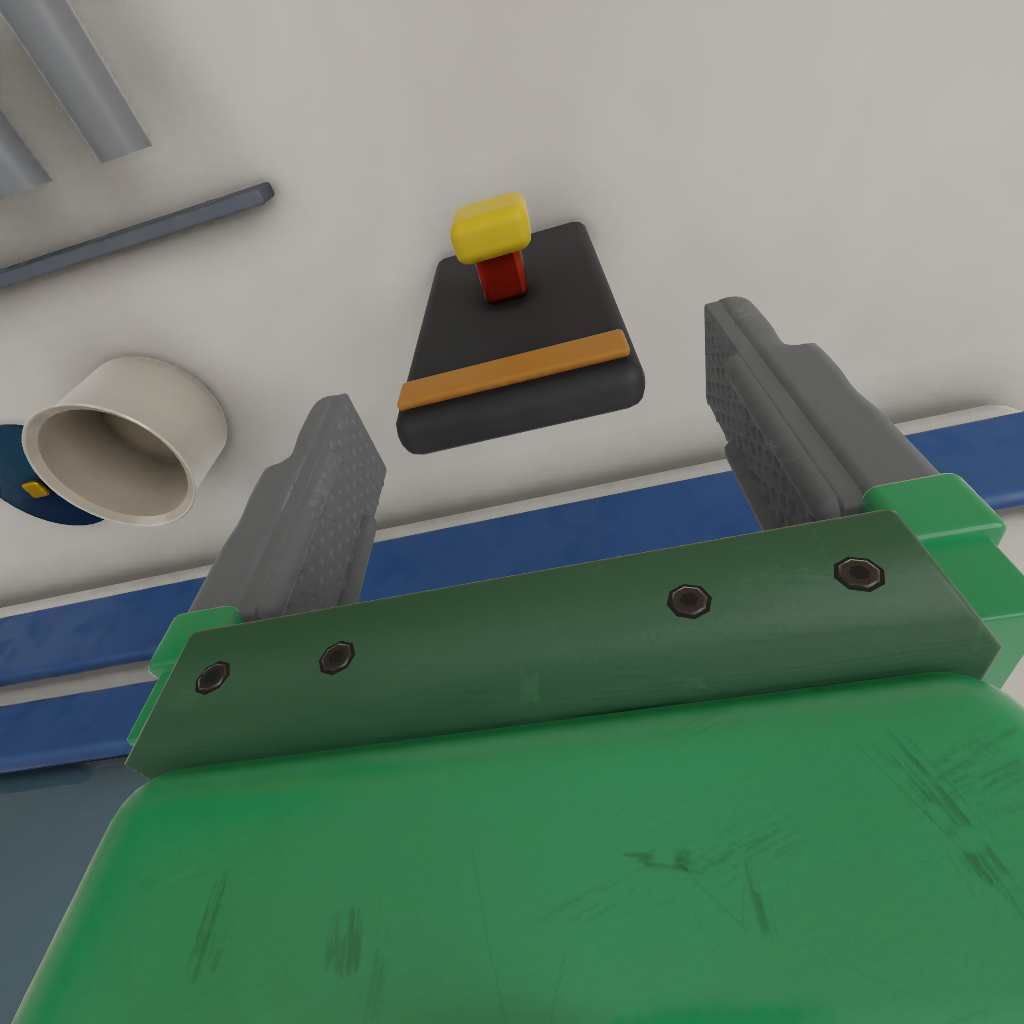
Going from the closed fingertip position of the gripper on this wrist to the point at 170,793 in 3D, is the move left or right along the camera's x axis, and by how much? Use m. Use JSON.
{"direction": "left", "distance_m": 0.042}

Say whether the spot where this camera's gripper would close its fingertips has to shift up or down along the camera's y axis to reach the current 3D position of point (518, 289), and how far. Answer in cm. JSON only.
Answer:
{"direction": "up", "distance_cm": 7.5}

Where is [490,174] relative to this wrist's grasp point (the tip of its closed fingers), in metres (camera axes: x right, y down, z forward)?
(-0.017, -0.171, 0.176)

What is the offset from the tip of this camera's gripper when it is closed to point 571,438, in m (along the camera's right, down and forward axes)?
(0.046, -0.029, 0.305)

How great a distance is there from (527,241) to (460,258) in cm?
3.1

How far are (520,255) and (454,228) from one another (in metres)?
0.033

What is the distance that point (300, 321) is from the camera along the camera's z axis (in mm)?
385

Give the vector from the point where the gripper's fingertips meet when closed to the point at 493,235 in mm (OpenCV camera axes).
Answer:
(-13, -90, 90)

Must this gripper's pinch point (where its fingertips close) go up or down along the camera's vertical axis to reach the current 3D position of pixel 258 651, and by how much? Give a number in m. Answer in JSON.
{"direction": "down", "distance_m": 0.051}

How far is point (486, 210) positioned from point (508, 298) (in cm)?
4.0

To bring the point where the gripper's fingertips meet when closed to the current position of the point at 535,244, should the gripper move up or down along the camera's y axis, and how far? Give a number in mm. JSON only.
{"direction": "up", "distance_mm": 127}

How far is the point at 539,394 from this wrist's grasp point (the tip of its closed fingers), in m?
0.055

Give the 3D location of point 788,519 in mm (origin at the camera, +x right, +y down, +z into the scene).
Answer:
(51, 1, 101)

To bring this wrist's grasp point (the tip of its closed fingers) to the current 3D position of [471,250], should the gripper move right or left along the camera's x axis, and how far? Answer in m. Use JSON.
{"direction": "left", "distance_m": 0.023}

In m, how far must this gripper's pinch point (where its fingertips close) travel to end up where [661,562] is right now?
0.094

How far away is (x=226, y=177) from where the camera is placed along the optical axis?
325mm

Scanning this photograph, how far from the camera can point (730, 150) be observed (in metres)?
0.319

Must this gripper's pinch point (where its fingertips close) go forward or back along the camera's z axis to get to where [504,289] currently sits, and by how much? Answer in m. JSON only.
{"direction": "forward", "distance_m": 0.112}

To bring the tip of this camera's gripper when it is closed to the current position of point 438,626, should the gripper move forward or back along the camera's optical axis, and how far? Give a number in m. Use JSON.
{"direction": "back", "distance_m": 0.083}

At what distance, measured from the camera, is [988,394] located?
433 mm
